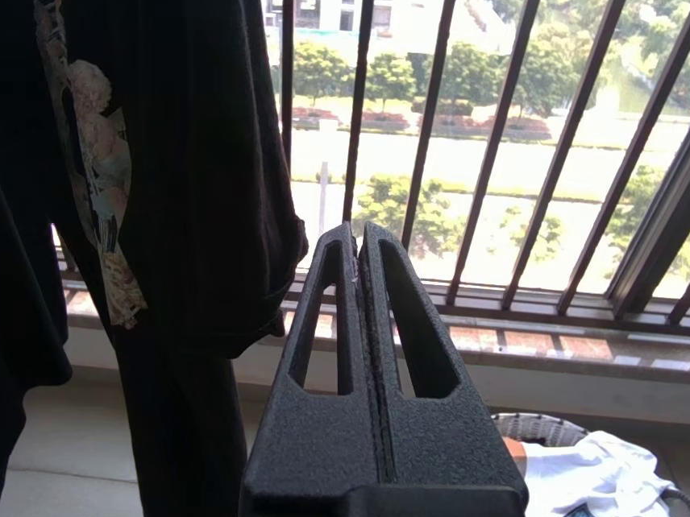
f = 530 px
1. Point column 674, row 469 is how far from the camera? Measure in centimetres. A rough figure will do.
135 centimetres or so.
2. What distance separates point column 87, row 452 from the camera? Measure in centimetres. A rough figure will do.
I'd estimate 129 centimetres.
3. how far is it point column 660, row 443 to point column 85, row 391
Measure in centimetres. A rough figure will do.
Just about 155 centimetres.
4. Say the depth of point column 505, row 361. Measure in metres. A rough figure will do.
Maybe 1.28 metres.
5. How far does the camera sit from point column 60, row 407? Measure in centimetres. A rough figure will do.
Somewhere near 137 centimetres.
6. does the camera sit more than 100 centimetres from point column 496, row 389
Yep.
